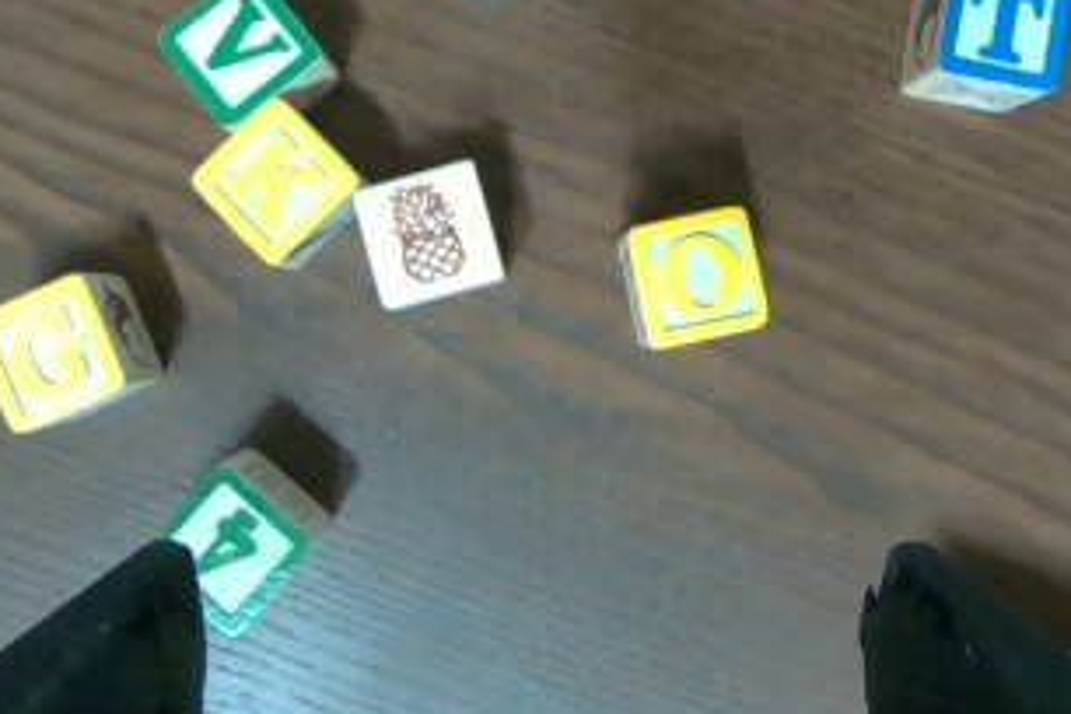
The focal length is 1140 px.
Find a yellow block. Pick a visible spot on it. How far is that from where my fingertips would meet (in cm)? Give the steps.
Where the fingertips would meet: at (514, 610), depth ~ 9.5 cm
Yellow block: at (274, 183), depth ~ 27.5 cm
Forward = object depth - fingertip depth = 27.5 - 9.5 = 18.0 cm
Right of the fingertips ~ -6.0 cm
Down from the fingertips ~ -4.0 cm
Distance = sqrt(forward**2 + right**2 + down**2) = sqrt(18.0**2 + (-6.0)**2 + (-4.0)**2) = 19.4 cm
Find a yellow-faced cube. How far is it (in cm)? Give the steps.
Location: (684, 257)
Opposite edges: (627, 292), (757, 265)
Size in the image = sqrt((757 - 627)**2 + (292 - 265)**2) = 133 px
Real size ~ 3.2 cm
Depth = focal length * real size / size in the image = 1140 * 3.2 / 133 = 27.4 cm
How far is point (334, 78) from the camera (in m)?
0.301
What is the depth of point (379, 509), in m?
0.298
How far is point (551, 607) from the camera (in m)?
0.296
